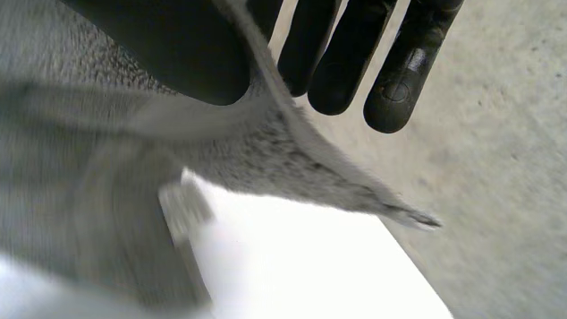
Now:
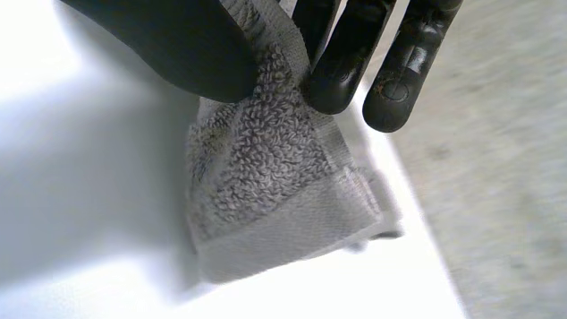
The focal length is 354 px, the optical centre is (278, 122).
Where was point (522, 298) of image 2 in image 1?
[430, 207]
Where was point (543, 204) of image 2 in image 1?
[426, 125]
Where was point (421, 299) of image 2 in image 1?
[334, 236]
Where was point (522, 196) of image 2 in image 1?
[409, 123]
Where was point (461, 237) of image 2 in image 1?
[374, 172]
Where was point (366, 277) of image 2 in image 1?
[262, 234]
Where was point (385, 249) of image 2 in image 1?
[288, 205]
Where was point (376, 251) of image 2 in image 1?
[275, 210]
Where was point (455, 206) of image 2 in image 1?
[362, 148]
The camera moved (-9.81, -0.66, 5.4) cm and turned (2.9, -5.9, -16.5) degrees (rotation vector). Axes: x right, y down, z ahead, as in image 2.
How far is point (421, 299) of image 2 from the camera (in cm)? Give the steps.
In image 1: (334, 236)
Lens distortion: small
Corrected for the turn = (334, 236) rotated by (-2.9, 5.9, 16.5) degrees = (334, 275)
Parallax in x = 334 - 421 = -87 px
Pixels from centre = 334 - 278 = 56 px
Depth = (focal length * move right - pixels from centre * move ahead) / parallax = (354 * (-9.81) - 56 * 5.4) / (-87) = (-3472.74 - 302.4) / (-87) = -3775.14 / (-87) = 43.4 cm
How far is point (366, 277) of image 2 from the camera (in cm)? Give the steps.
In image 1: (262, 234)
Lens distortion: small
Corrected for the turn = (262, 234) rotated by (-2.9, 5.9, 16.5) degrees = (264, 249)
Parallax in x = 264 - 366 = -102 px
Pixels from centre = 264 - 278 = -14 px
Depth = (focal length * move right - pixels from centre * move ahead) / parallax = (354 * (-9.81) - (-14) * 5.4) / (-102) = (-3472.74 - (-75.6)) / (-102) = -3397.14 / (-102) = 33.3 cm
